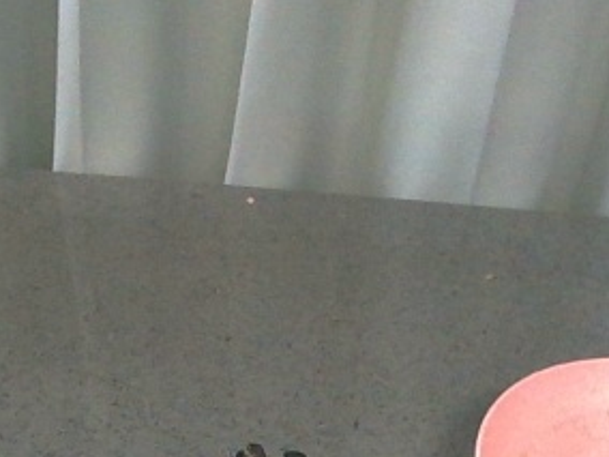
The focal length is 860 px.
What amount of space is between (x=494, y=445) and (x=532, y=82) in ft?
1.140

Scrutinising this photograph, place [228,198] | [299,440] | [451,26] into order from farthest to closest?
1. [228,198]
2. [451,26]
3. [299,440]

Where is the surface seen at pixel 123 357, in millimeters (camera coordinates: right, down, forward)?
(-111, 79, 513)

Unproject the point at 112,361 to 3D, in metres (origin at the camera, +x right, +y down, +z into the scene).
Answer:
(-0.117, 0.081, 0.510)

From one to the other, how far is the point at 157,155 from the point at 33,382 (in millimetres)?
307

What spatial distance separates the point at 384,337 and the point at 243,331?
9.0 cm

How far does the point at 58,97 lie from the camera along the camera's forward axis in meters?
0.711

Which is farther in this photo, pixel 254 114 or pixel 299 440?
pixel 254 114

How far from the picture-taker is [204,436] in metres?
0.452

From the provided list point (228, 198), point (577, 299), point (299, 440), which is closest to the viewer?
point (299, 440)

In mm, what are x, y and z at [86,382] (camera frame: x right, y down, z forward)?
(-128, 91, 488)

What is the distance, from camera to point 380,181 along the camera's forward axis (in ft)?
2.492

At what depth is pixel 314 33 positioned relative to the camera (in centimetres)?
68.5

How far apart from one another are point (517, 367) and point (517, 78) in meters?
0.260

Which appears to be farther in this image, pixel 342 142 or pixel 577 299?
pixel 342 142

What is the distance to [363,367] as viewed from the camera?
1.715 feet

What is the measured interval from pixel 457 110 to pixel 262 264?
0.672ft

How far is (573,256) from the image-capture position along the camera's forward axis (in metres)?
0.678

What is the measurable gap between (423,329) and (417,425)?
0.102m

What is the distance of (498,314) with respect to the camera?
1.940ft

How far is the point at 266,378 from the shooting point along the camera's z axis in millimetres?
506

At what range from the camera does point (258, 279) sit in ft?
2.014

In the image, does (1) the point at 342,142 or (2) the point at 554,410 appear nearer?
(2) the point at 554,410
